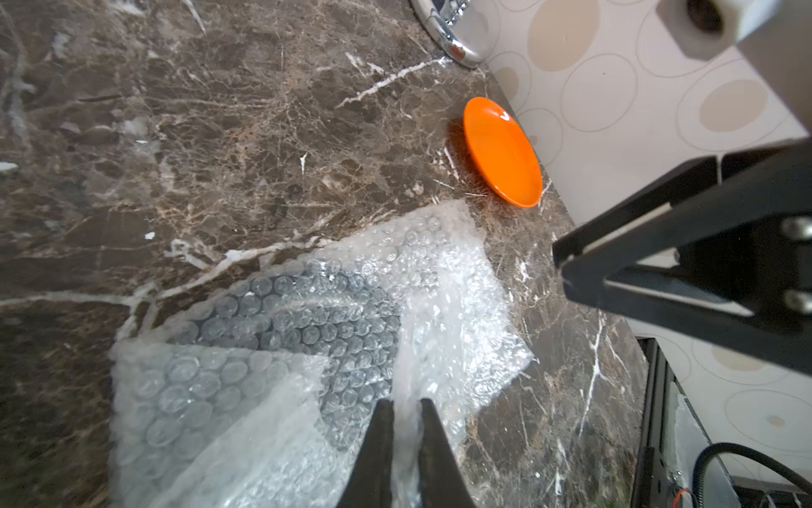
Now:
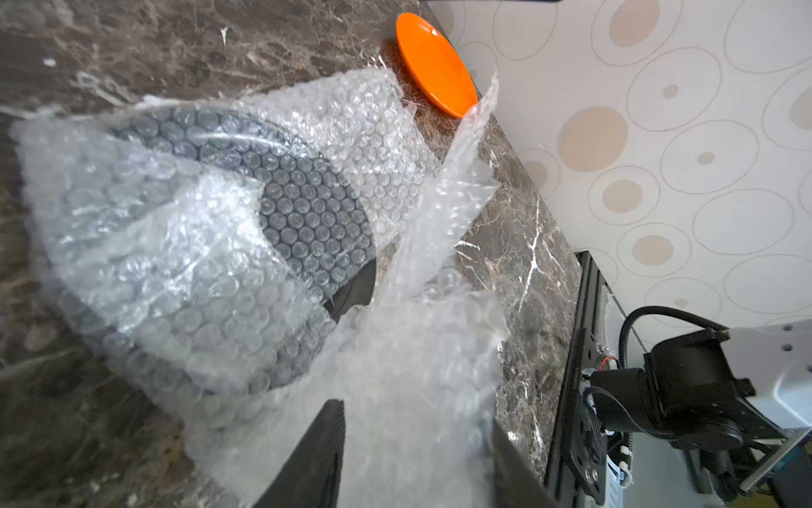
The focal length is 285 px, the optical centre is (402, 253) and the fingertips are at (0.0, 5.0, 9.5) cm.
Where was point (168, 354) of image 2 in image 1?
out of view
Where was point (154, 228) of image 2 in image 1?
[221, 455]
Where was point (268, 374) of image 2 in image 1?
out of view
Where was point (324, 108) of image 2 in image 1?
[394, 252]
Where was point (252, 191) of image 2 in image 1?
[314, 373]
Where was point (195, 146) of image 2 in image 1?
[267, 322]
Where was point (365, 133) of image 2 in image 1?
[432, 271]
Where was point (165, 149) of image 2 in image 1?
[241, 341]
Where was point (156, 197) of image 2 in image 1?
[227, 407]
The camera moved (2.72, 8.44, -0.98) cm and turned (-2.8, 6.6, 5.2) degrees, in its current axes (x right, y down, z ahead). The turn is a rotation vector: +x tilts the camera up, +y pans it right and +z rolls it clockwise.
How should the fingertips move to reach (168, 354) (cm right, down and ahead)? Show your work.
Match in image 1: out of view, so can't triangulate
Depth by eye ≈ 11.4 cm
Right of the camera ≈ -9.4 cm
Down from the camera ≈ 3.8 cm
From the fingertips = (right, down, depth) - fingertips = (-9.4, 3.8, 11.4) - (0.0, 5.0, 9.5) = (-9.4, -1.2, 1.9) cm
Between the fingers? no
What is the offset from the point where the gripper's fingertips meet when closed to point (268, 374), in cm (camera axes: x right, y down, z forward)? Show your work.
Match in image 1: out of view, so can't triangulate
Depth by eye ≈ 13.3 cm
Right of the camera ≈ -6.3 cm
Down from the camera ≈ 5.3 cm
From the fingertips = (right, down, depth) - fingertips = (-6.3, 5.3, 13.3) - (0.0, 5.0, 9.5) = (-6.3, 0.3, 3.8) cm
Between the fingers? no
